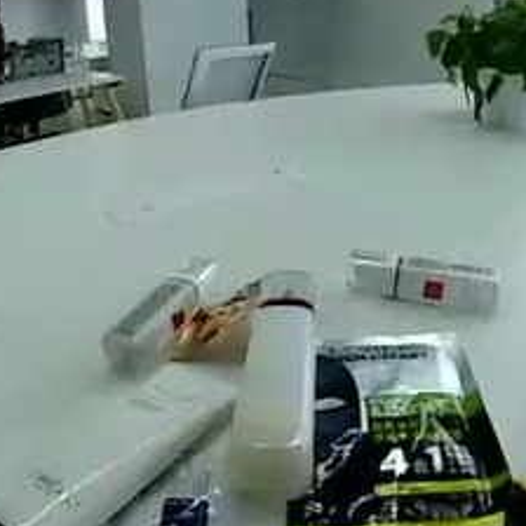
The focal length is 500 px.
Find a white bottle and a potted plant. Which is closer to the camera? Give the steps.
White bottle: at (273, 414), depth ≈ 22.0 cm
Potted plant: at (513, 62), depth ≈ 78.4 cm
Comparison: 22.0 < 78.4
Closer to the camera: white bottle
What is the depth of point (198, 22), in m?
2.712
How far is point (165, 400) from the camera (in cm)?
27.5
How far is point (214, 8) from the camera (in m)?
2.721
